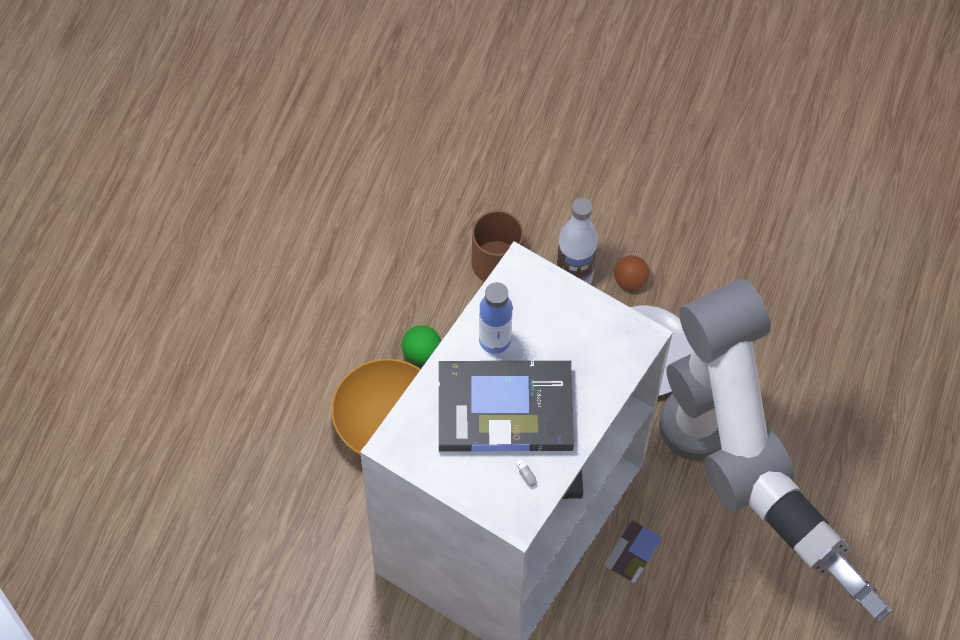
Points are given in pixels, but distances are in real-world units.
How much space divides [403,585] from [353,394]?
0.322 m

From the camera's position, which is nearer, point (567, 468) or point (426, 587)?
point (567, 468)

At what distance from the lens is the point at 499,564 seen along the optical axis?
101.31 inches

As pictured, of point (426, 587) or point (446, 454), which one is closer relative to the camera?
point (446, 454)

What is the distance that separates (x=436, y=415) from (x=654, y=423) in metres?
0.610

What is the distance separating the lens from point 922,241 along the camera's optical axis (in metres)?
3.217

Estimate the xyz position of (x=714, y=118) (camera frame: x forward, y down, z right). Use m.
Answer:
(3.319, -0.341, 0.397)

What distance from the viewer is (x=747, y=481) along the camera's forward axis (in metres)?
2.726

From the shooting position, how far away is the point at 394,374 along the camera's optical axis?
306.7cm

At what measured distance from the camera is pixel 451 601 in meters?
2.844

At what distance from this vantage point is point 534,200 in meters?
3.245

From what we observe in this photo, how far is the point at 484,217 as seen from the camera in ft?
10.242

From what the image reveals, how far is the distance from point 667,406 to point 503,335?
566 millimetres

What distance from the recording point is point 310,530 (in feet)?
9.793

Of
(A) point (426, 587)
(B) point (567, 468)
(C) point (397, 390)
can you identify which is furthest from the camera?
(C) point (397, 390)

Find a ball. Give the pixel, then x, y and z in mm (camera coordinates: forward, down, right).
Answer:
(631, 272), at (3126, -76, 241)

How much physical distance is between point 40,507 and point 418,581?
0.605 meters

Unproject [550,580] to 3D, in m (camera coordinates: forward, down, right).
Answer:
(2.942, 0.391, 0.106)
